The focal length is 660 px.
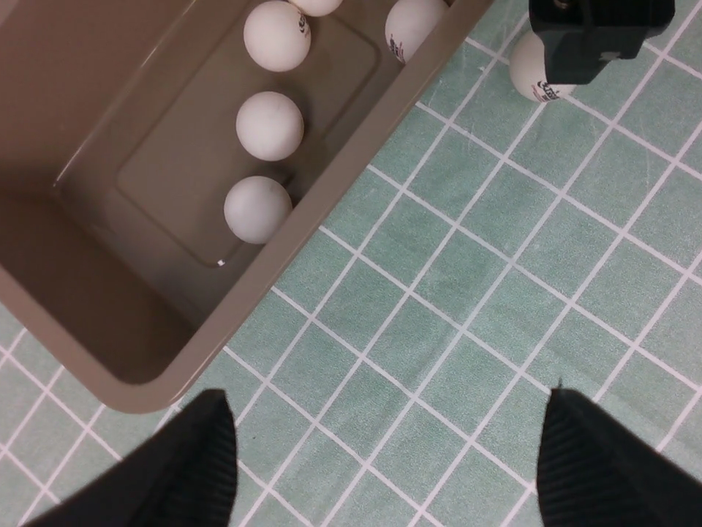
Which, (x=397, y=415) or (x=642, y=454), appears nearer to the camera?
(x=642, y=454)

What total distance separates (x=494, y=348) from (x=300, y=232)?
0.136 m

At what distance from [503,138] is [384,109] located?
0.103m

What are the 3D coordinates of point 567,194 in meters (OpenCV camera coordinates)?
(0.120, -0.038, 0.364)

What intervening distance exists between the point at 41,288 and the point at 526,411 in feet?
0.887

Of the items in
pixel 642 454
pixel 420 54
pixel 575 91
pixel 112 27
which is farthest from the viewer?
pixel 112 27

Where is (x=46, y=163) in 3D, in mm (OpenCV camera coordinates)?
(-200, -66, 443)

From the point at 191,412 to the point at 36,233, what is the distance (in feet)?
1.131

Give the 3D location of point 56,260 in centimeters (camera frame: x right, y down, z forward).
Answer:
(-17.2, -0.1, 39.3)

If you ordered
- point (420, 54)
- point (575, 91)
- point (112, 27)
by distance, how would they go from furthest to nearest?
point (112, 27)
point (575, 91)
point (420, 54)

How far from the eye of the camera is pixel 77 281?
1.271 ft

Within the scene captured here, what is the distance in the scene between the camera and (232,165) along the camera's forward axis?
424 mm

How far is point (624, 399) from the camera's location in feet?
1.143

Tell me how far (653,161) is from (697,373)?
11.5 centimetres

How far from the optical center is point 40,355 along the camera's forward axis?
43.7cm

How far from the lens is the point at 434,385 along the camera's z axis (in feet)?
1.226

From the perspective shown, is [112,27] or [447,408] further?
[112,27]

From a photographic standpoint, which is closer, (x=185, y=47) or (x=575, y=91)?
(x=575, y=91)

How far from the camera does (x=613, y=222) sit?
1.173 feet

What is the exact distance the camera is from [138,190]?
439 mm

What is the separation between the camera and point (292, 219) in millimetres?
307

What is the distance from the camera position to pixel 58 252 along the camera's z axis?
40.2 centimetres

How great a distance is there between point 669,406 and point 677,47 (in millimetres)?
194
